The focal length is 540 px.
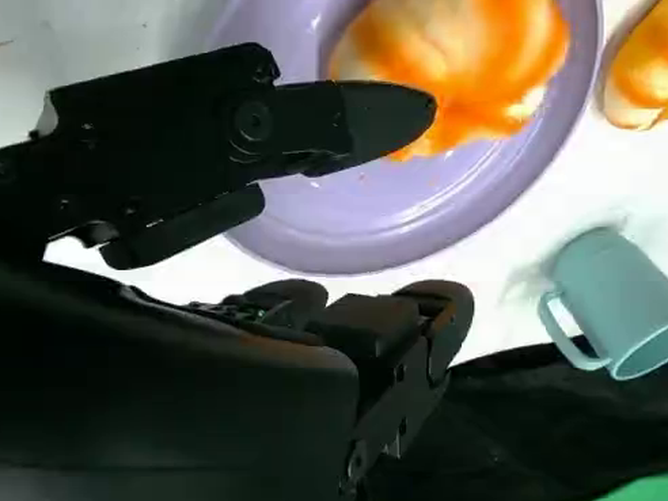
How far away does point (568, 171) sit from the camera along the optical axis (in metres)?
0.338

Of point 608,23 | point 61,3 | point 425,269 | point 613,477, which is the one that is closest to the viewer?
point 61,3

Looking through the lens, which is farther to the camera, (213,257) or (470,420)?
(470,420)

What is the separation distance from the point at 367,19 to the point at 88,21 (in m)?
0.099

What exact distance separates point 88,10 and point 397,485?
2.284 ft

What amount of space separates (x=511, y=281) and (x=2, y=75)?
0.352 meters

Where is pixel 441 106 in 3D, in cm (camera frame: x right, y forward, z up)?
(4.4, 21.4, 5.9)

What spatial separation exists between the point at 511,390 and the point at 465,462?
0.139 m

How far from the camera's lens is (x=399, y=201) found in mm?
298

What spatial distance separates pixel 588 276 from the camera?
0.385m

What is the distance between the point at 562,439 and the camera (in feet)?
2.493

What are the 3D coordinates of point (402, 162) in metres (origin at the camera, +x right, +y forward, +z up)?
(0.037, 0.281, 0.047)

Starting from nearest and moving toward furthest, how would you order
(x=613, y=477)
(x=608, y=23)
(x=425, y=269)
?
(x=608, y=23) < (x=425, y=269) < (x=613, y=477)

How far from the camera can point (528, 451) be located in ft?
2.460

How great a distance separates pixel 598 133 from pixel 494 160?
8.1 cm

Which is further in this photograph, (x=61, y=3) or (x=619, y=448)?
(x=619, y=448)

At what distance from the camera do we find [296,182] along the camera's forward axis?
0.267 m

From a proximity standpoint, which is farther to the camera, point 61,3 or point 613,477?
point 613,477

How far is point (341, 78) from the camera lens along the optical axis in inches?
8.36

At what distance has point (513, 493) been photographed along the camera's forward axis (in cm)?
71.5

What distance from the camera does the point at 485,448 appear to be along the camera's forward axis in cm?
75.3

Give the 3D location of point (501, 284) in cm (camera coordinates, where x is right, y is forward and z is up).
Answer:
(13.3, 41.5, -2.7)

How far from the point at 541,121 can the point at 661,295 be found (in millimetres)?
173
